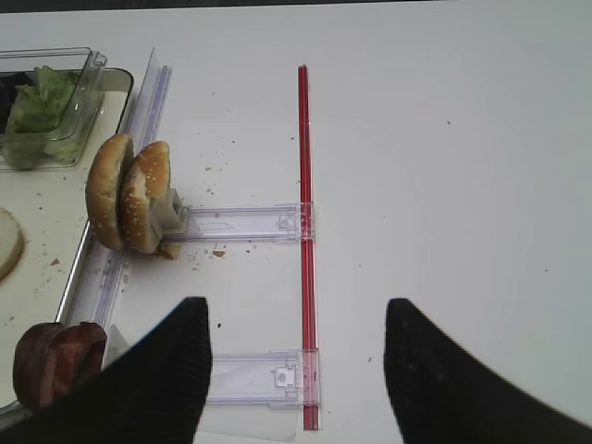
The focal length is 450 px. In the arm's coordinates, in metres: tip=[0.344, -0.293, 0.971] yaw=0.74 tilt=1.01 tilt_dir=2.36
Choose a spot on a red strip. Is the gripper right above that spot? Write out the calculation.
Red strip: pixel (307, 253)
Where the gripper would land: (318, 440)
Error right in the picture: about -0.006 m
Error up in the picture: about 0.138 m
Picture right, in the arm's axes = (cos(yaw), sin(yaw)) = (cos(0.74), sin(0.74)) = (0.738, 0.674)
Picture up, in the arm's axes = (-sin(yaw), cos(yaw)) = (-0.674, 0.738)
Move = error right * picture right + error up * picture up = -0.006 * (0.738, 0.674) + 0.138 * (-0.674, 0.738) = (-0.097, 0.098) m
Goal = tip + move = (0.344, -0.293) + (-0.097, 0.098) = (0.247, -0.195) m
Length of the move = sqrt((-0.097)^2 + 0.098^2) = 0.138 m
Lined up (within 0.02 m)? 0.138 >= 0.02, so no
